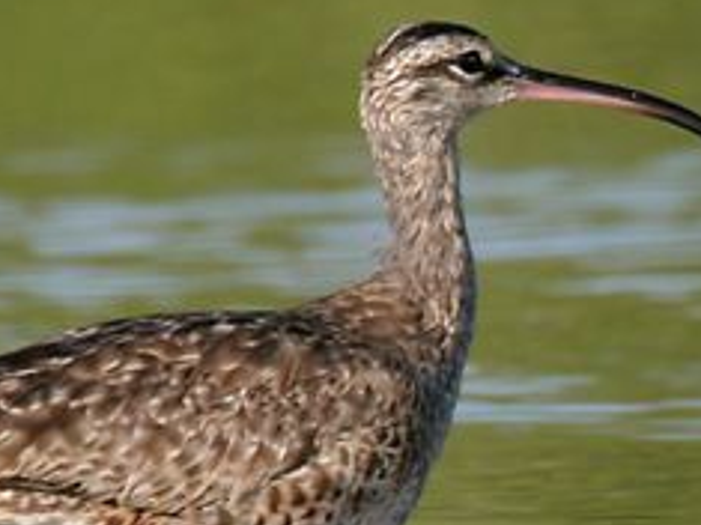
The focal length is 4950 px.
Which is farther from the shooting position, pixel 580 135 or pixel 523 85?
pixel 580 135

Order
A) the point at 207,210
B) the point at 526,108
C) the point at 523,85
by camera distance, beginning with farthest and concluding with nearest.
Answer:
the point at 526,108, the point at 207,210, the point at 523,85

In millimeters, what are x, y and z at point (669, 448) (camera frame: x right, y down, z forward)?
(1144, 668, 17712)

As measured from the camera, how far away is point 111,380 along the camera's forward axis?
47.9 feet

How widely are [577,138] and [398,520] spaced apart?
40.9 feet

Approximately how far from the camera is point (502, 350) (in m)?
20.2

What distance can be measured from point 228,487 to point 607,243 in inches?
342

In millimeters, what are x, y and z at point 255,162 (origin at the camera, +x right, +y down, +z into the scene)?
(-493, -516, 25595)

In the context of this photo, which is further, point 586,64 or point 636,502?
point 586,64

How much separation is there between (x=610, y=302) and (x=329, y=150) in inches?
198

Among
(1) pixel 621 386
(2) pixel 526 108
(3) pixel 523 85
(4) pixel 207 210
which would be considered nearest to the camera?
(3) pixel 523 85

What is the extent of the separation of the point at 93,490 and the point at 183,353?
524mm

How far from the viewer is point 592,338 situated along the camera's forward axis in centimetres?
2035

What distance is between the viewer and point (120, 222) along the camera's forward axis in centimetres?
2370

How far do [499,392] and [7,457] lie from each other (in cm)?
505

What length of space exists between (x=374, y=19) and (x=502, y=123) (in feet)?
7.30

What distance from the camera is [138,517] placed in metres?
14.5

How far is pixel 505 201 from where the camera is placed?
24.5 meters

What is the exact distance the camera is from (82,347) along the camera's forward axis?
14734mm

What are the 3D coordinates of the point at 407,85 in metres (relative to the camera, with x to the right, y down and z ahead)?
(0.18, -0.56, 15.75)

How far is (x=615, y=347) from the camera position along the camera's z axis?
20021mm

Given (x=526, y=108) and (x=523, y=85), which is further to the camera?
(x=526, y=108)

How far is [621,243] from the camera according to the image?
75.2 feet
